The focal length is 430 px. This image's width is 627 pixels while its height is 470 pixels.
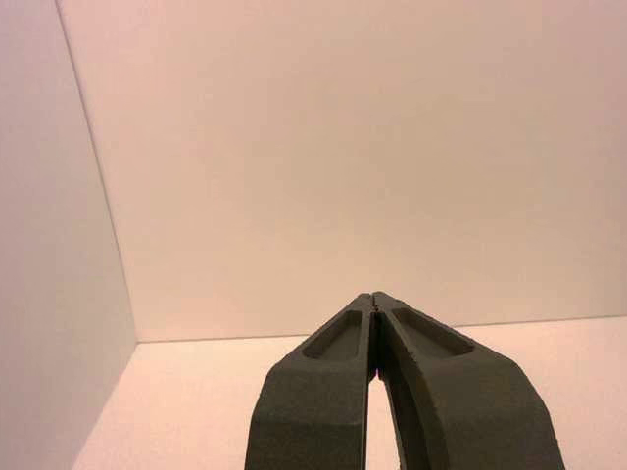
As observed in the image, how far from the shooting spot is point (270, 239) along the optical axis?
59.6 centimetres

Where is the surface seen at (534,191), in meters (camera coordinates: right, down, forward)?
(0.309, -0.061, 0.572)

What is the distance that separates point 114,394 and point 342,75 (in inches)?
19.91

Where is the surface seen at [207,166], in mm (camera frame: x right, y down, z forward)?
(-135, -88, 556)

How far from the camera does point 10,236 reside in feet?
1.35

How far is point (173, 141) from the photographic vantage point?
0.54 m

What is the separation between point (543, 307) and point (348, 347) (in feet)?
2.21

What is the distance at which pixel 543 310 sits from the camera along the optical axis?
65.9 centimetres

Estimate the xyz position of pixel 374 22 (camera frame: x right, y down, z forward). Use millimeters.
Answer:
(71, -246, 484)

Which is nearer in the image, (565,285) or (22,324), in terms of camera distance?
(22,324)

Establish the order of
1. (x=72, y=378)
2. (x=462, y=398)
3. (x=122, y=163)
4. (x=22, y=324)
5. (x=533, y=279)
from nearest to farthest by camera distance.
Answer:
(x=462, y=398) < (x=22, y=324) < (x=72, y=378) < (x=122, y=163) < (x=533, y=279)

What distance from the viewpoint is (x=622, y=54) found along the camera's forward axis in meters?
0.50

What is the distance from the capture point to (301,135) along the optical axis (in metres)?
0.54

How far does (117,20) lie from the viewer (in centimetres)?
49.1

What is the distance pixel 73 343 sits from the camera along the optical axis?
501mm

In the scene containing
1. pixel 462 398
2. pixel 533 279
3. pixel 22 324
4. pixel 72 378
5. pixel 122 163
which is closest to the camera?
pixel 462 398

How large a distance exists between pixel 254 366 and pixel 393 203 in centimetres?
30.4

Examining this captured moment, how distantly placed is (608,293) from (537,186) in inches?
9.56

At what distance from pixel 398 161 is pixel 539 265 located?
0.28 meters

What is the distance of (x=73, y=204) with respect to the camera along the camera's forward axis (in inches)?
20.08

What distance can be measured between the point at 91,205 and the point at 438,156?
0.44 m

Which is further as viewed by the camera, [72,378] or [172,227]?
[172,227]

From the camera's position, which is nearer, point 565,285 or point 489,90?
point 489,90
